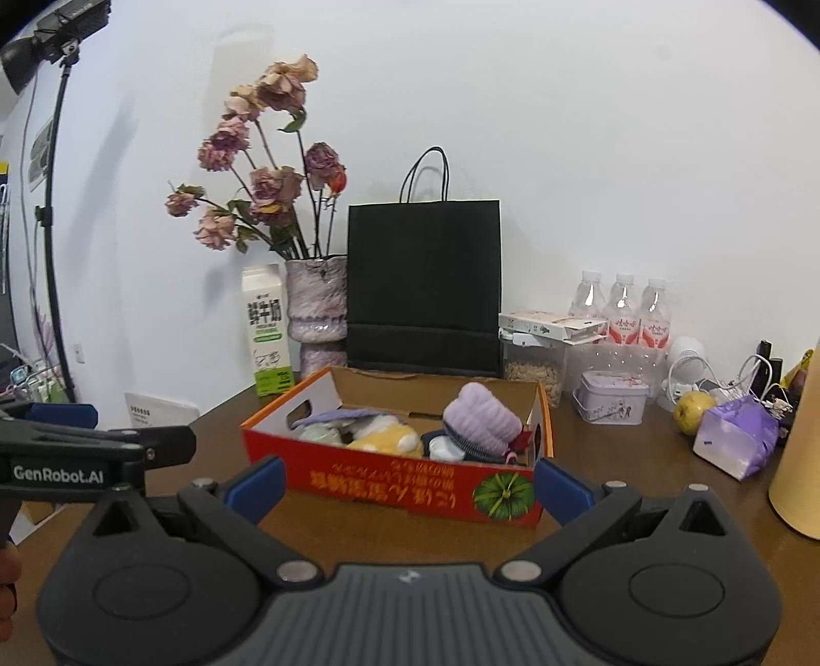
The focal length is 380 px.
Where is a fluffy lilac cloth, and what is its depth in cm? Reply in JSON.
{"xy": [476, 415], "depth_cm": 38.5}
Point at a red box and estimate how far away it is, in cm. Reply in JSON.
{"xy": [468, 491], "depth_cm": 34.3}
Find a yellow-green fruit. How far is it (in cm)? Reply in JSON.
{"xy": [693, 403], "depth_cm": 46.1}
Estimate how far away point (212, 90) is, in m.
0.68
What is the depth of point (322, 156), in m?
0.50
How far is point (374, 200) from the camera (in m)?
0.68
